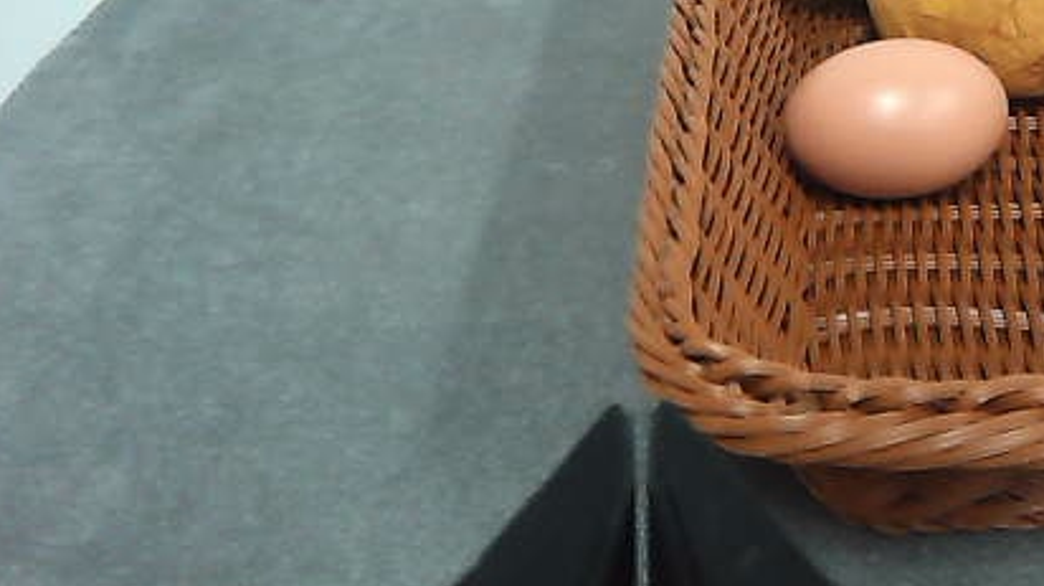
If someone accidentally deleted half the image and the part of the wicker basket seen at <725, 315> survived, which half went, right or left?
left

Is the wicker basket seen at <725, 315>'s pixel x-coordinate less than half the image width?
no

